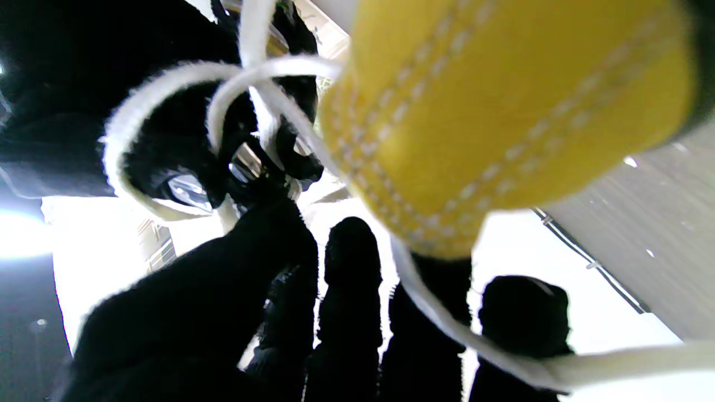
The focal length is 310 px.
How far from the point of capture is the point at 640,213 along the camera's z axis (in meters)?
0.150

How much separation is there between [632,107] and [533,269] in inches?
16.15

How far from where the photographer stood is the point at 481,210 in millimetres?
66

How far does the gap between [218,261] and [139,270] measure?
796 mm

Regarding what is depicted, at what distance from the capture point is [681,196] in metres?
0.110

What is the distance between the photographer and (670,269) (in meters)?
0.173

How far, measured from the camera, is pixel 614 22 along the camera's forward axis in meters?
0.041

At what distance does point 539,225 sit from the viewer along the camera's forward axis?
1.299 feet

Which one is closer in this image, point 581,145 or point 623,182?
point 581,145

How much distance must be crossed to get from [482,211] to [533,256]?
15.60 inches

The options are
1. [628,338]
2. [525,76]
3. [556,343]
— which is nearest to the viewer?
[525,76]

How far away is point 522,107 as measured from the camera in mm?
51

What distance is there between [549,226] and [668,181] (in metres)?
0.313

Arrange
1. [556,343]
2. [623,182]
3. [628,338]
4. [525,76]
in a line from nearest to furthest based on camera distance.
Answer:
[525,76] < [556,343] < [623,182] < [628,338]

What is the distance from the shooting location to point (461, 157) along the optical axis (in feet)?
0.197

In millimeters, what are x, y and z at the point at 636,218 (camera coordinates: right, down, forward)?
(153, 0, 158)

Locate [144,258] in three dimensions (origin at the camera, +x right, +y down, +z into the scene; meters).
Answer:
(-0.469, 0.095, 0.707)

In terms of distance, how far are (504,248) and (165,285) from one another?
435 millimetres

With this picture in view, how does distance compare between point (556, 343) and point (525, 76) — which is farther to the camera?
point (556, 343)

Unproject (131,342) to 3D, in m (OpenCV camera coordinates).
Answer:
(-0.036, 0.021, 0.051)

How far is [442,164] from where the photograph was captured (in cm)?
6.3
